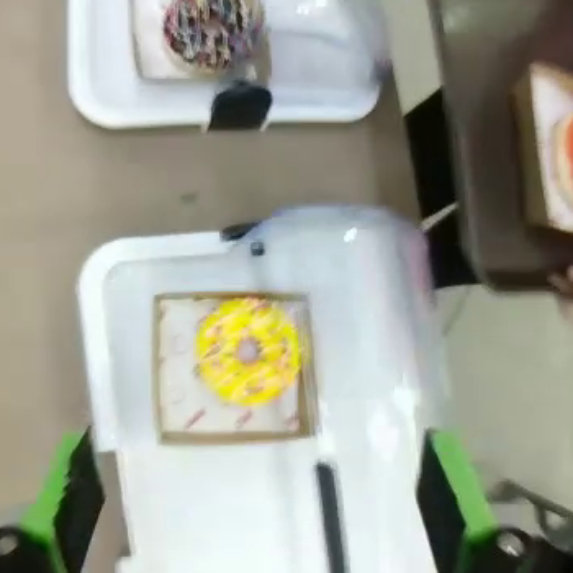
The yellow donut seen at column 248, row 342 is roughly 90 mm across.
